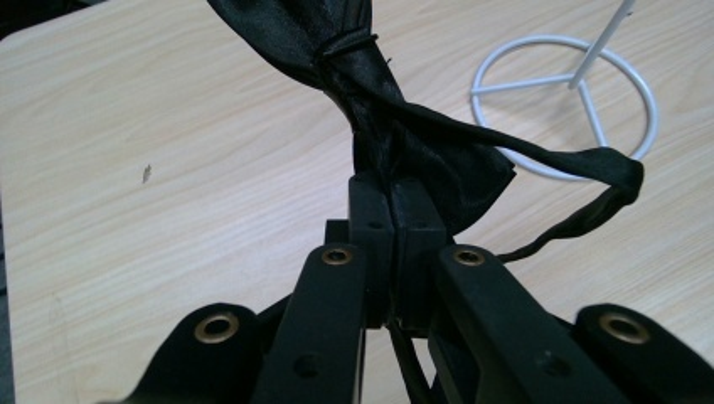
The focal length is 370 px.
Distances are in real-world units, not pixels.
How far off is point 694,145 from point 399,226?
12.09 inches

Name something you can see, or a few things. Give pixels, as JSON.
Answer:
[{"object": "black satin bow tie", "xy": [371, 108]}]

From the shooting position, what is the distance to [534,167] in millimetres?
265

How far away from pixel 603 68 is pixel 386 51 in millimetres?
182

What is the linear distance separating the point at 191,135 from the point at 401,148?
24.0 centimetres

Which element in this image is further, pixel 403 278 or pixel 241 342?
pixel 403 278

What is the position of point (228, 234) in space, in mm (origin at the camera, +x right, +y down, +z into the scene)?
(-93, 23, 264)

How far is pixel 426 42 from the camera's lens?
0.323m

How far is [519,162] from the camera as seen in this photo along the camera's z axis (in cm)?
26.8

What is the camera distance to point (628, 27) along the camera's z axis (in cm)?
31.7

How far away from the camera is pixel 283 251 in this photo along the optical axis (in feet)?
0.841

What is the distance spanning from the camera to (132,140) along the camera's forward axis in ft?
0.986

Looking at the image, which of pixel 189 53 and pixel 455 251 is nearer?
pixel 455 251

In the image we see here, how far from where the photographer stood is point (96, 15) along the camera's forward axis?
0.361 metres

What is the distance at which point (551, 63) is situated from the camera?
30.7 cm

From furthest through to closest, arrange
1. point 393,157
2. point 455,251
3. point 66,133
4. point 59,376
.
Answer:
1. point 66,133
2. point 59,376
3. point 393,157
4. point 455,251

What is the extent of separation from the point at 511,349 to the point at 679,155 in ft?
1.015

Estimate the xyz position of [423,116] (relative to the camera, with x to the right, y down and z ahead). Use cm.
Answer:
(2.0, -2.5, 10.9)
